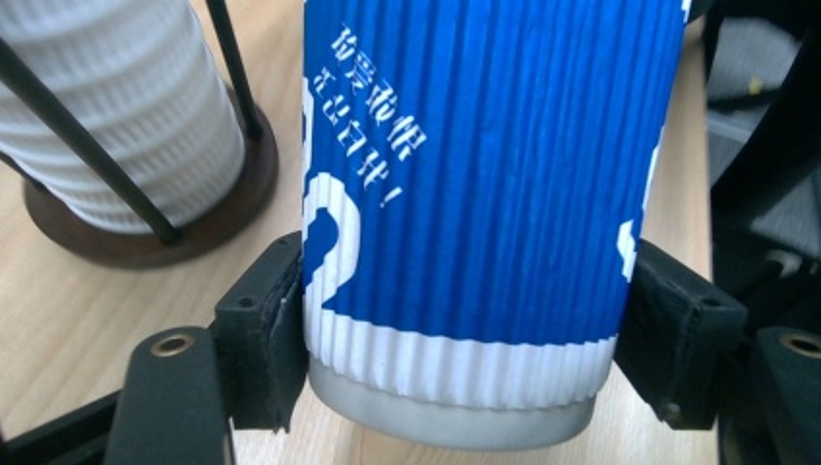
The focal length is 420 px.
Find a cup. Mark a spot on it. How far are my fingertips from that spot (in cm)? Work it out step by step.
Where the fingertips would meet: pixel (446, 260), depth ≈ 11.4 cm
Cup: pixel (486, 103), depth ≈ 5.4 cm
Forward = object depth − fingertip depth = 5.4 − 11.4 = -6.0 cm
Right of the fingertips ≈ 0.0 cm
Down from the fingertips ≈ -2.4 cm
Total distance = √(forward² + right² + down²) = √((-6.0)² + 0.0² + (-2.4)²) = 6.5 cm
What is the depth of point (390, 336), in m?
0.06
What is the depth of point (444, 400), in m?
0.06
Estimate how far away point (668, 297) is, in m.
0.07
